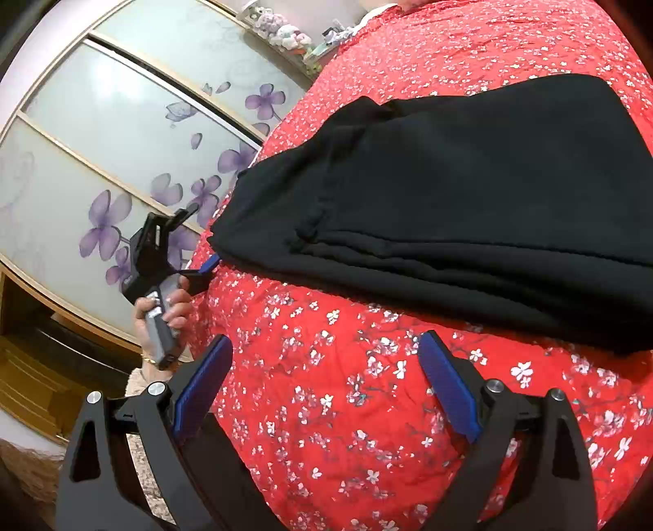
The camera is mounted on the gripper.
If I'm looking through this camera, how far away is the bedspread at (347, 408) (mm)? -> 119 millimeters
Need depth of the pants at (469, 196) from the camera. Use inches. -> 5.4 inches
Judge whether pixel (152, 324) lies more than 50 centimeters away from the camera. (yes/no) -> No
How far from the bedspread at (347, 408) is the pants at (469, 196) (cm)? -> 14.6 centimeters
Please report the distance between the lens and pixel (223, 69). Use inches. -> 50.0 inches
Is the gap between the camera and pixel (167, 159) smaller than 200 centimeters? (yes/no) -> Yes
